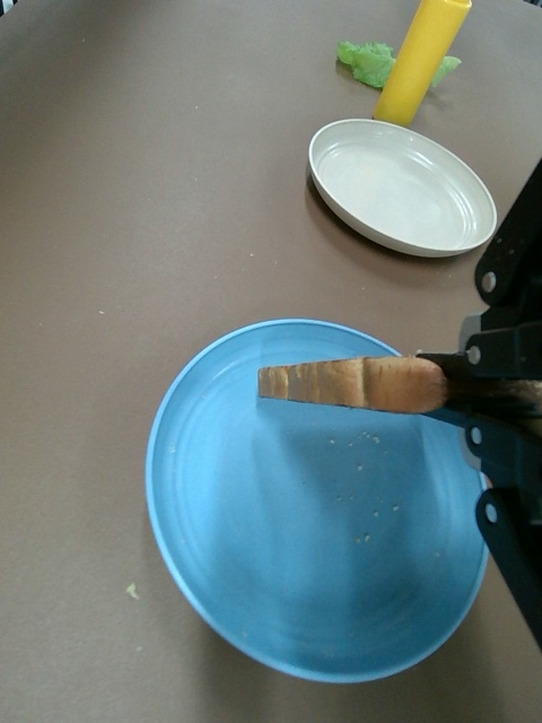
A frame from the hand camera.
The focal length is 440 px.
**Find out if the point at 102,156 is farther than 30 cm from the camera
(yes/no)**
yes

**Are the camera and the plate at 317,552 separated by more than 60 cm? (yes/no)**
no

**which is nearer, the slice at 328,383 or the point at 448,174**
the slice at 328,383

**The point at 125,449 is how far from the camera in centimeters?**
25.3 cm

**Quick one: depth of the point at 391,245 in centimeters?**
39.8 cm

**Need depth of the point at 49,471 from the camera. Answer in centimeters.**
23.6 cm

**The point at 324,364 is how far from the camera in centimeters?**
16.8 cm

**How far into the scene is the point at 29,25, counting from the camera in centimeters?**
47.1 cm

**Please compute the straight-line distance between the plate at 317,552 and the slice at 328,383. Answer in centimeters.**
12.0 cm

